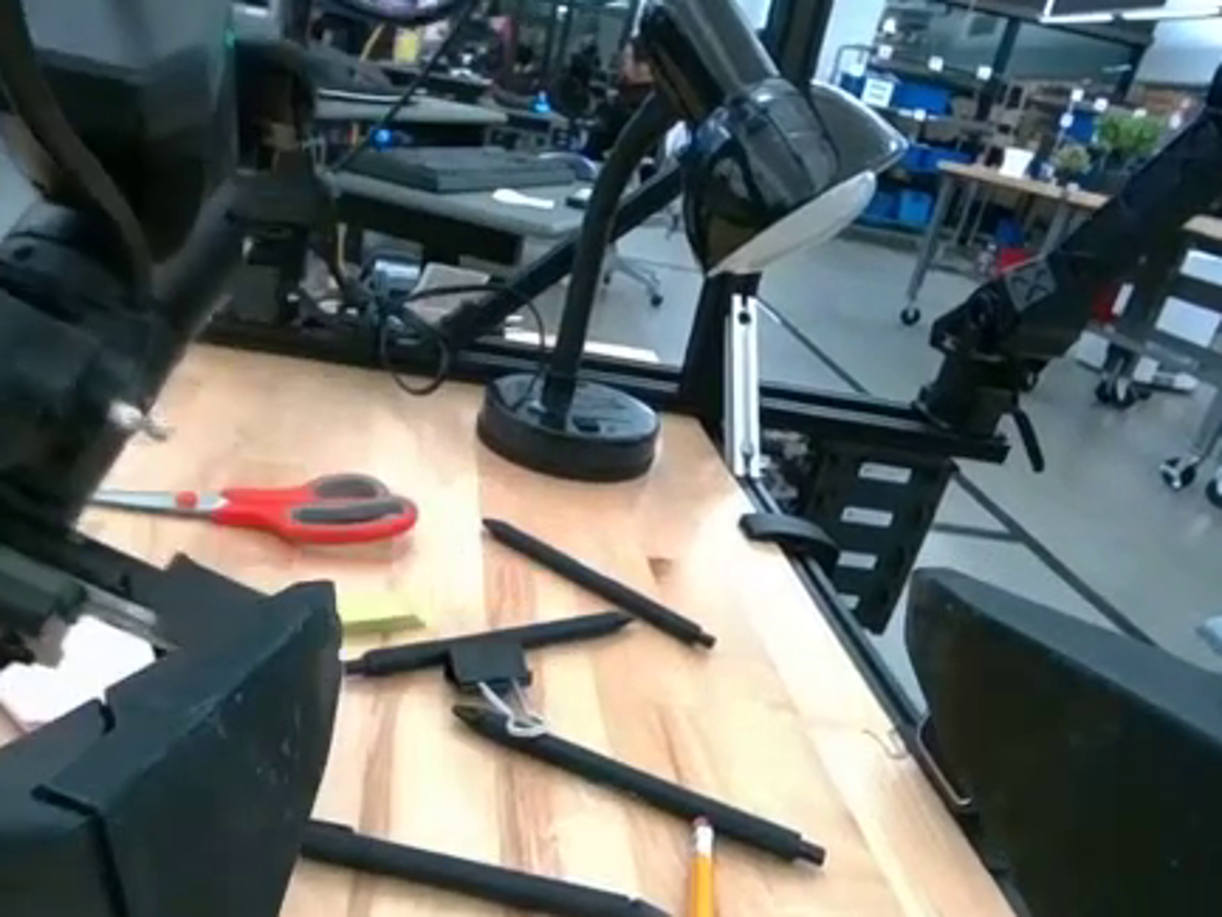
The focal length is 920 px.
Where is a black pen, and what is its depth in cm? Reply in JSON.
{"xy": [512, 534], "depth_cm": 49.3}
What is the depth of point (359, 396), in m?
0.652
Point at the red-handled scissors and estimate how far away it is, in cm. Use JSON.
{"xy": [337, 509], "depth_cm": 47.3}
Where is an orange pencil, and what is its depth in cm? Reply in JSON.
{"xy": [706, 873], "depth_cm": 30.2}
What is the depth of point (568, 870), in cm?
30.0
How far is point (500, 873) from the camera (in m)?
0.286
